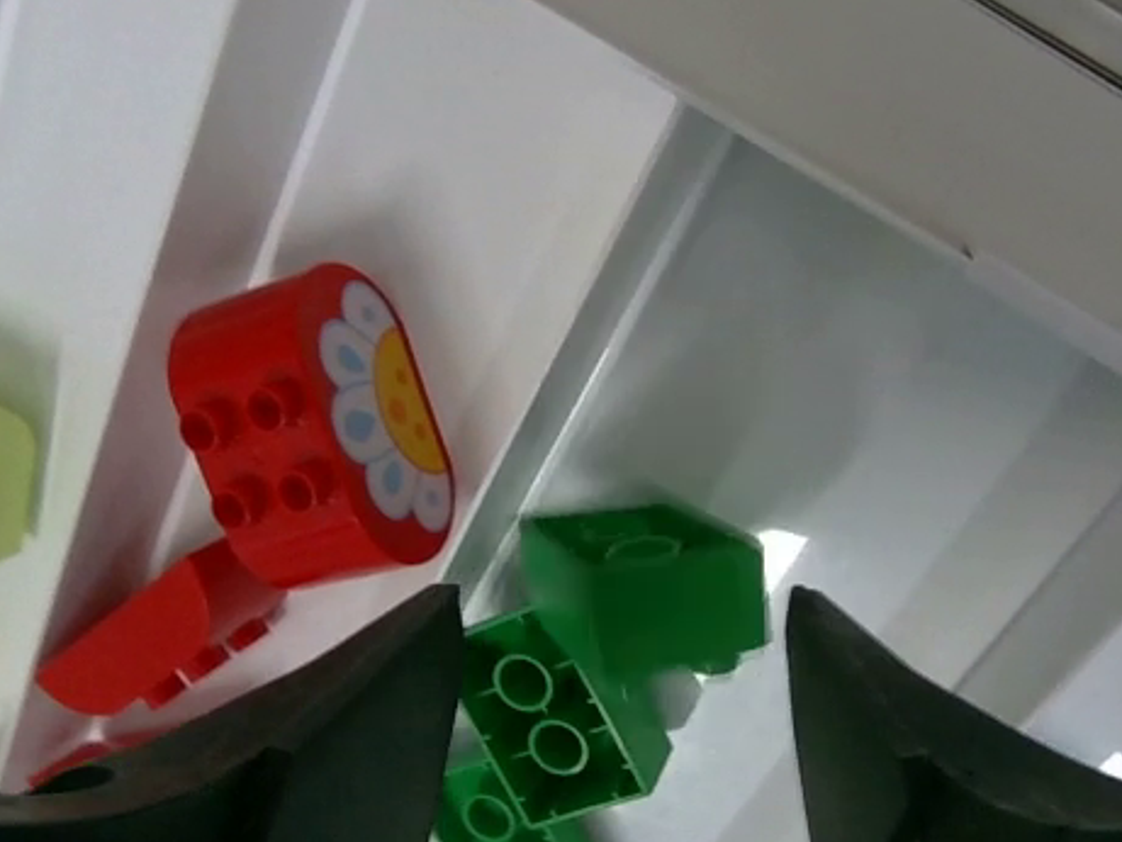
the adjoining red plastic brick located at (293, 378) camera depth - 17.6cm
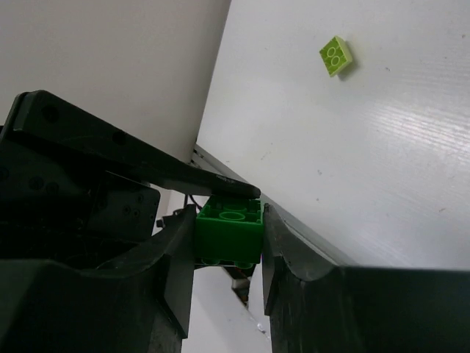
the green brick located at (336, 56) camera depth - 38.8cm
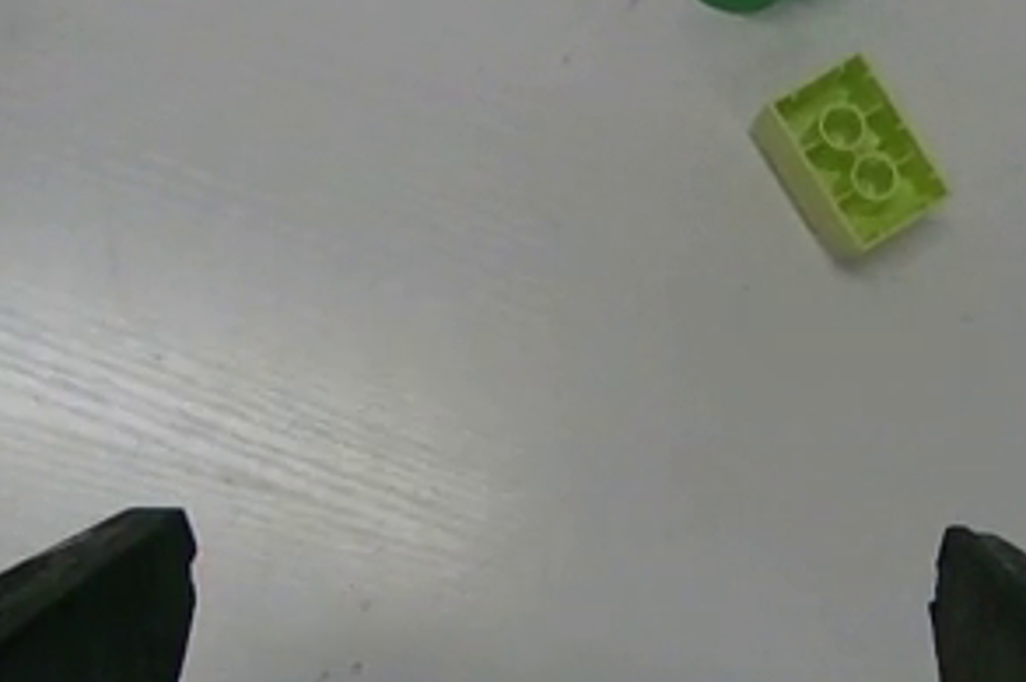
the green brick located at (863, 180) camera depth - 37.7cm
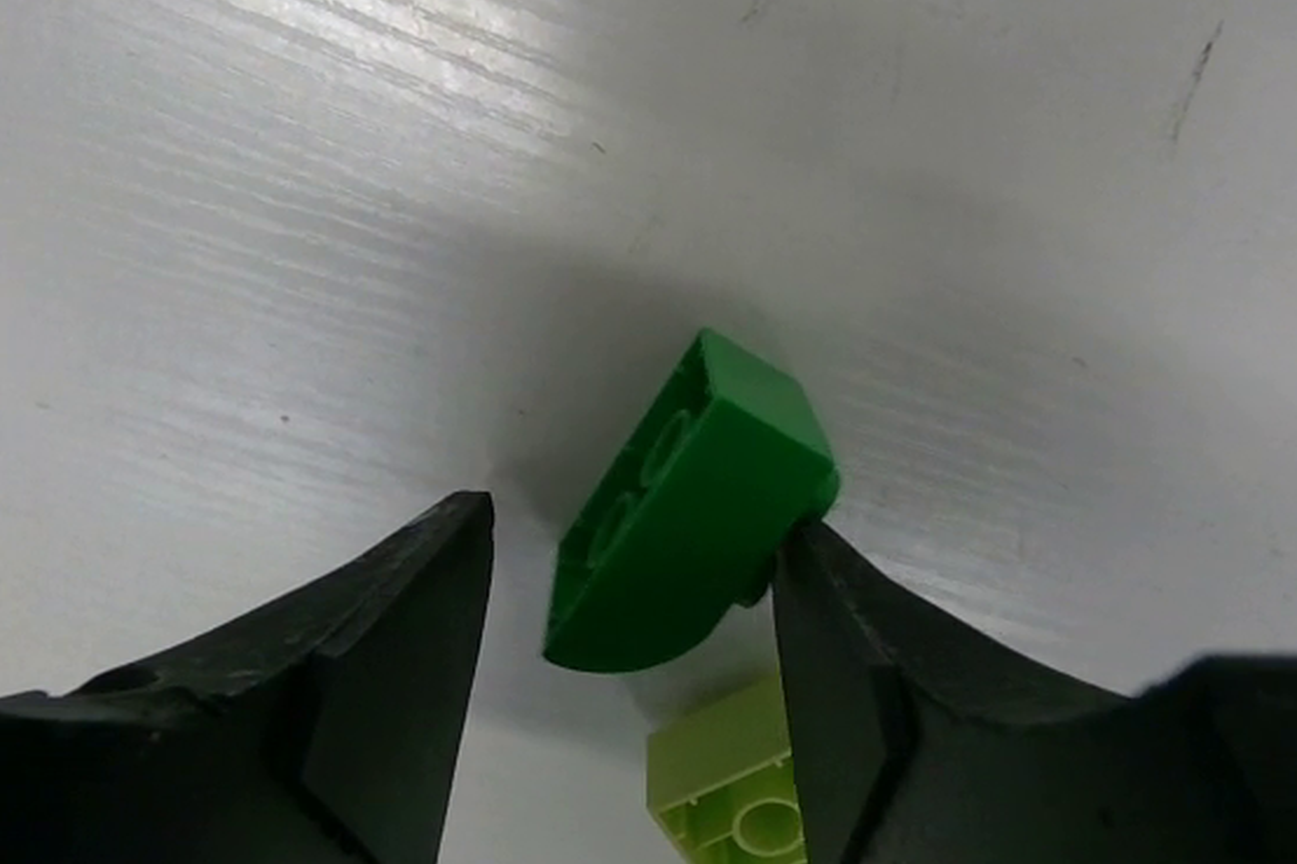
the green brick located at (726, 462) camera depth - 12.4cm
